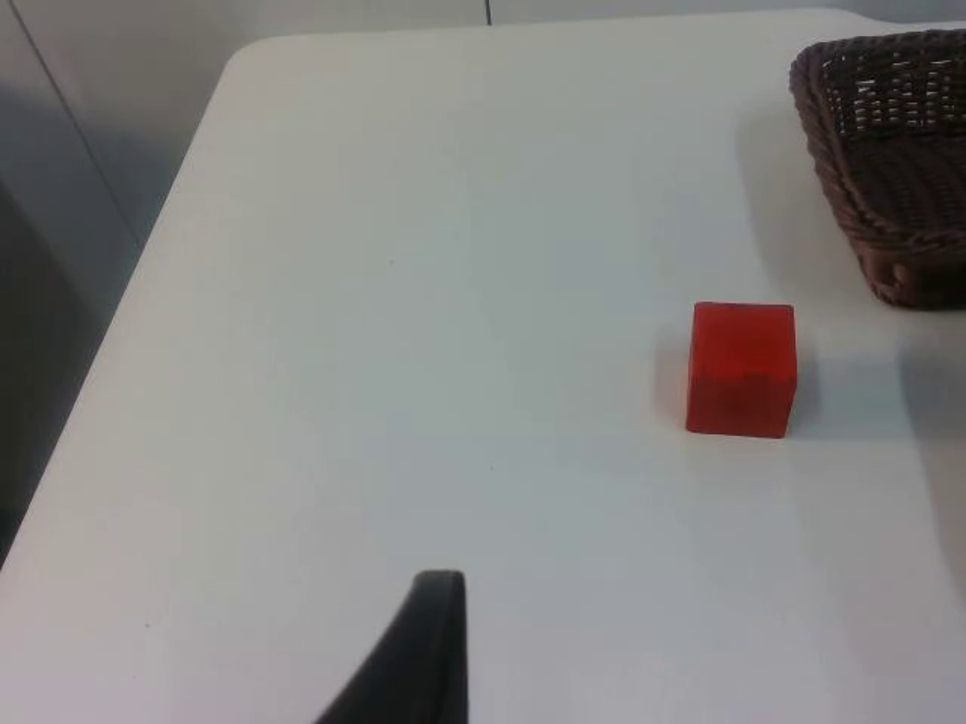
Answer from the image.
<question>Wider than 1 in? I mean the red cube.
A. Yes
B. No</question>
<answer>A. Yes</answer>
